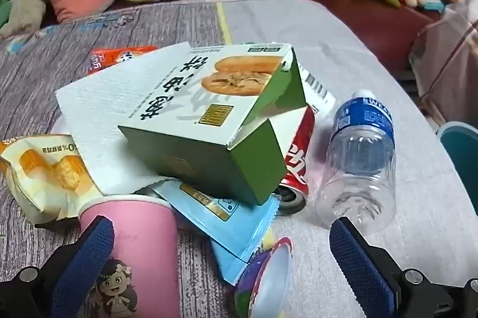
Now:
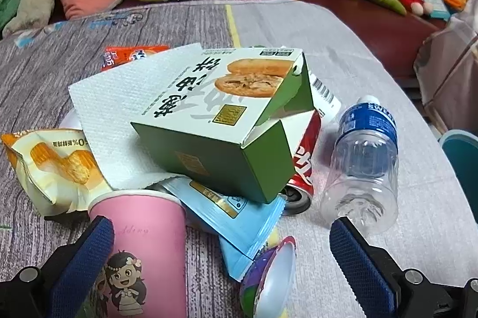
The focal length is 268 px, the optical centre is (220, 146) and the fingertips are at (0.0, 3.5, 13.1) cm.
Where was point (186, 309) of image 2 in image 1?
[180, 314]
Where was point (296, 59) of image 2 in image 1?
[285, 54]
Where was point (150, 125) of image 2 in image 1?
[136, 128]
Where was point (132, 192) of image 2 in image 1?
[121, 197]
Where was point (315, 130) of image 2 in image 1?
[309, 127]
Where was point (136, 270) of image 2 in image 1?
[127, 277]
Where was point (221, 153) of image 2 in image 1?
[208, 154]
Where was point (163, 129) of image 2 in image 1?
[150, 131]
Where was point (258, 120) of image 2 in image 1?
[245, 119]
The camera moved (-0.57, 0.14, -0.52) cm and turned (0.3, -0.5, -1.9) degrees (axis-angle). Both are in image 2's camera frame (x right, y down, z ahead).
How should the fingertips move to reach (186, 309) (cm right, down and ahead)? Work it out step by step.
Same point in image 1: (180, 314)
Lens distortion: too large to triangulate
Depth by eye: about 14.4 cm
Right of the camera: about -2.2 cm
Down from the camera: about 10.2 cm
Offset = (right, down, depth) - fingertips = (-2.2, 10.2, 14.4) - (0.0, 3.5, 13.1) = (-2.2, 6.7, 1.3) cm
Would closing now pinch that exact spot? no
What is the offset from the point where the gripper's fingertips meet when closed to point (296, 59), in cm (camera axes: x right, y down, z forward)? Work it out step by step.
Same point in image 1: (285, 54)
Lens distortion: small
Without the rotation = (285, 54) rotated by (-0.3, 0.5, 1.9) degrees = (290, 58)
Parallax in x = 290 - 296 = -6 px, too small to triangulate
Depth by eye: about 16.5 cm
Right of the camera: about 5.0 cm
Down from the camera: about -5.8 cm
Offset = (right, down, depth) - fingertips = (5.0, -5.8, 16.5) - (0.0, 3.5, 13.1) = (5.0, -9.3, 3.4) cm
Would closing now pinch that exact spot? no
